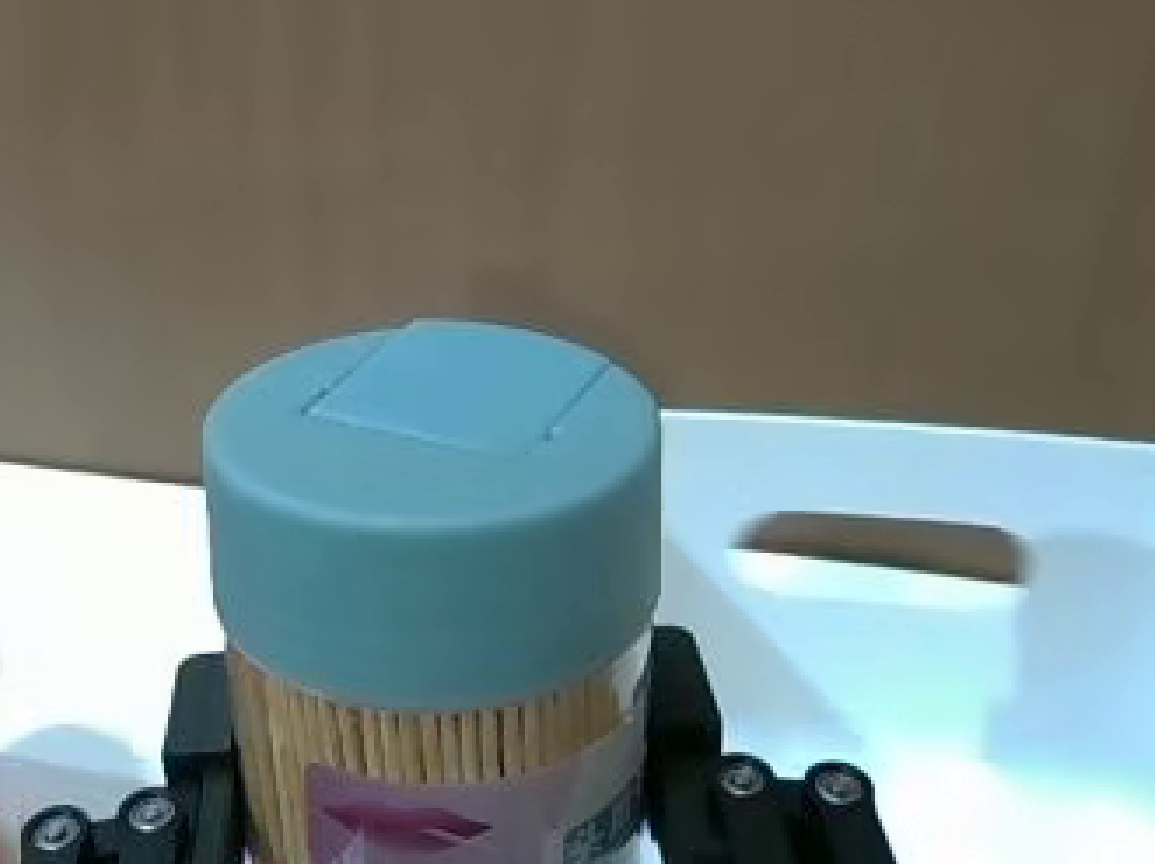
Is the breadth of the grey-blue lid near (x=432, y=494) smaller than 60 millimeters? yes
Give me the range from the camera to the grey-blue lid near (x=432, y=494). The z-distance from the camera to the grey-blue lid near (x=432, y=494) is 121 millimeters.
